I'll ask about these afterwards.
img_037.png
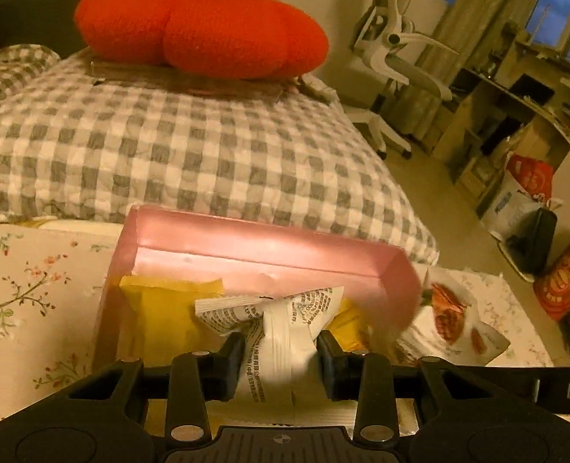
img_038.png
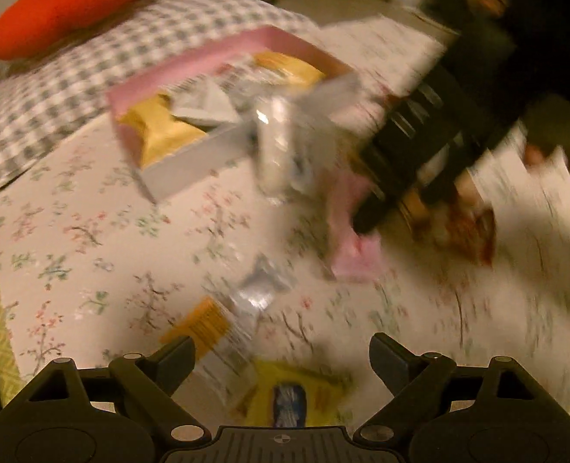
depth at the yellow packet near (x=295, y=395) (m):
0.174
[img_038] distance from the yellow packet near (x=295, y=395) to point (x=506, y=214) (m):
0.264
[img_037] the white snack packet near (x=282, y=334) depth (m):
0.129
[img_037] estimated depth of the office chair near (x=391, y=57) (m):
1.312
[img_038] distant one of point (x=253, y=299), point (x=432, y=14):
point (x=432, y=14)
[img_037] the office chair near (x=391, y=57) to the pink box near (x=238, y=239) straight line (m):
1.435
